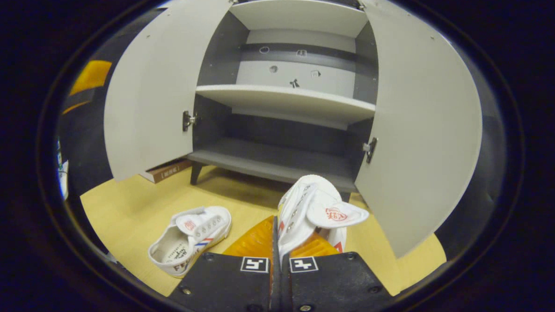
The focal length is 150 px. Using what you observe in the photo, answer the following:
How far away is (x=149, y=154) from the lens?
235 millimetres

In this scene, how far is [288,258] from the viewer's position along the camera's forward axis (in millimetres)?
75

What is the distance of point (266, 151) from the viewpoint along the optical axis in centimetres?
46.8

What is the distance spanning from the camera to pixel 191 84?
1.029 ft

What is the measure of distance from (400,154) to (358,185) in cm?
15.0

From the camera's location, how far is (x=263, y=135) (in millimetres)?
606

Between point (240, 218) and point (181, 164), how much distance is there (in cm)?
35.8

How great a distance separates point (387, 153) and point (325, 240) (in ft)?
0.680

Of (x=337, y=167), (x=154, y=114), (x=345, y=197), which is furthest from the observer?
(x=337, y=167)

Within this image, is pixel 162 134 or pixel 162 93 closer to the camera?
pixel 162 93

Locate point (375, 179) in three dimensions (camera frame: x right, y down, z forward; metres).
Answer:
(0.182, 0.049, 0.233)

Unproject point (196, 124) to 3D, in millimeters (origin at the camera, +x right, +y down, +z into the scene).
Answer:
(-237, -105, 387)

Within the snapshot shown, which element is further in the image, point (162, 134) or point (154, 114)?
point (162, 134)

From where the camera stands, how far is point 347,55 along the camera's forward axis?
1.460 feet

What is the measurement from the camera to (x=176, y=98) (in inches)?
10.97

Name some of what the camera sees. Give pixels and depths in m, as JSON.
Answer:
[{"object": "shoe cabinet", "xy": [277, 162], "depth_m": 0.388}]

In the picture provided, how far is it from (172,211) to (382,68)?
63.7cm

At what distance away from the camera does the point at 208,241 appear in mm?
196
